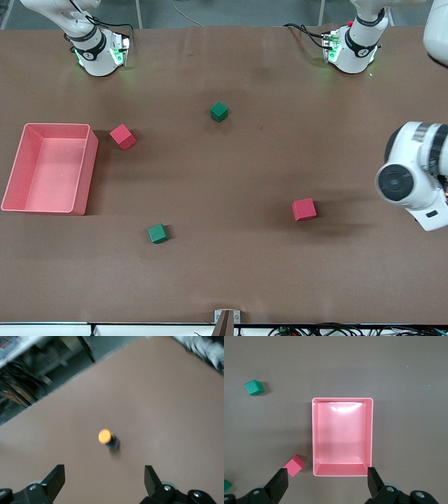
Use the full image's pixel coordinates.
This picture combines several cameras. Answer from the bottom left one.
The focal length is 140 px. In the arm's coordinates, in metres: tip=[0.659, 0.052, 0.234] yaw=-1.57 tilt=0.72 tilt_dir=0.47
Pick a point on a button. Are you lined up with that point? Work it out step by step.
Button: pixel (109, 439)
Going straight down, the gripper lands at: (144, 488)
Error right in the picture ≈ -0.064 m
Error up in the picture ≈ 0.118 m
Picture right, in the arm's axes = (cos(yaw), sin(yaw)) = (cos(-1.57), sin(-1.57)) = (0.001, -1.000)
Picture up, in the arm's axes = (-sin(yaw), cos(yaw)) = (1.000, 0.001)
Move = error right × picture right + error up × picture up = -0.064 × (0.001, -1.000) + 0.118 × (1.000, 0.001) = (0.118, 0.064) m
Target = tip + move = (0.659, 0.052) + (0.118, 0.064) = (0.777, 0.116) m
Distance to move = √(0.118² + 0.064²) = 0.134 m
Lined up (within 0.02 m)? 0.134 ≥ 0.02, so no
